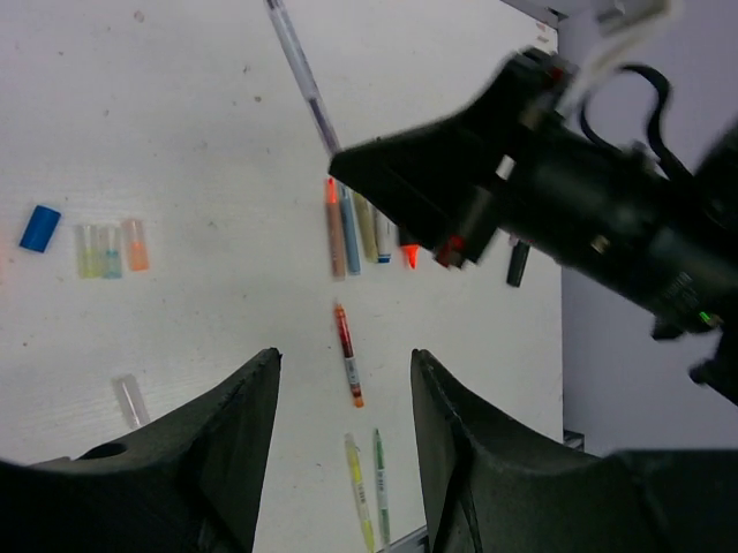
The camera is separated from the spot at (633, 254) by 19 cm.
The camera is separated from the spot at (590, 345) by 78 cm.
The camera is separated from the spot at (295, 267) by 44 cm.
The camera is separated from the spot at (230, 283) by 40 cm.
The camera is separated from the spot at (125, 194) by 35 cm.
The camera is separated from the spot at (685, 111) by 64 cm.
